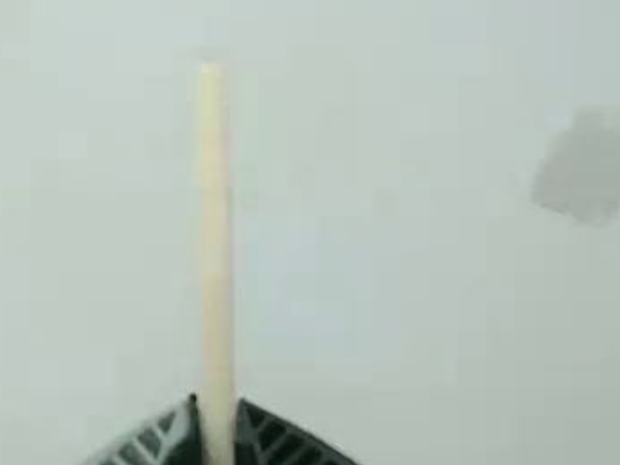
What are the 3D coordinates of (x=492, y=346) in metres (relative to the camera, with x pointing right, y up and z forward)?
(0.112, -0.070, 0.499)

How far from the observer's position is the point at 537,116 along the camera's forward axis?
0.432 meters

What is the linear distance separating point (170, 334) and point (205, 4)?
193mm

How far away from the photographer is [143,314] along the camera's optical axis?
0.473 m

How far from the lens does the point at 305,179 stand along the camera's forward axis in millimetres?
446

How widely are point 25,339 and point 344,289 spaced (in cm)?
19.3

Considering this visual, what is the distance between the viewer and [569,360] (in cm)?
50.4

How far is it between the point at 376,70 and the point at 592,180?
136 millimetres

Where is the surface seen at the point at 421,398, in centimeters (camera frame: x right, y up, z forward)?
(7.1, -10.5, 51.3)

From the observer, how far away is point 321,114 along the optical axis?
42.8 centimetres

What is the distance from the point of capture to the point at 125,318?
1.556ft

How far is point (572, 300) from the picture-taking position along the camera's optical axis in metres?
0.486

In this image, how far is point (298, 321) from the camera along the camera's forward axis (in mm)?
486

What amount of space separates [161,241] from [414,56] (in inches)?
6.69

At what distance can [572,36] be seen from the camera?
0.412 m

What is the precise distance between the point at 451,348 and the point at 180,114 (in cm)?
21.7

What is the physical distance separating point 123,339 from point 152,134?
131mm

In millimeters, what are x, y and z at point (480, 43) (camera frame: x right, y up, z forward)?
(84, 94, 412)
